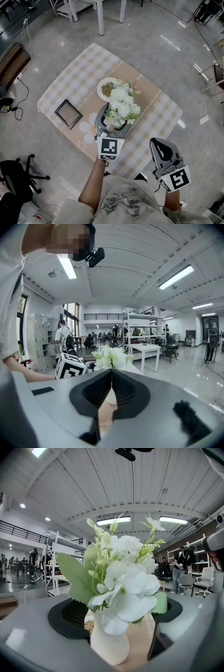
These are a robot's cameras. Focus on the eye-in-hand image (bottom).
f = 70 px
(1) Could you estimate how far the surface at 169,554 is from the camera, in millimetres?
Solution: 3817 mm.
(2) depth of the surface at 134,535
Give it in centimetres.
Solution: 370.1 cm.
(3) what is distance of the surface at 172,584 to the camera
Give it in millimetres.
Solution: 2717 mm.
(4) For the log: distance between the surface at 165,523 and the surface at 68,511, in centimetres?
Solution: 406.7 cm.
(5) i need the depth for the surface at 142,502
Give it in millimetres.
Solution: 1518 mm.
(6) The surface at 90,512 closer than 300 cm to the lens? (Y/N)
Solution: Y.
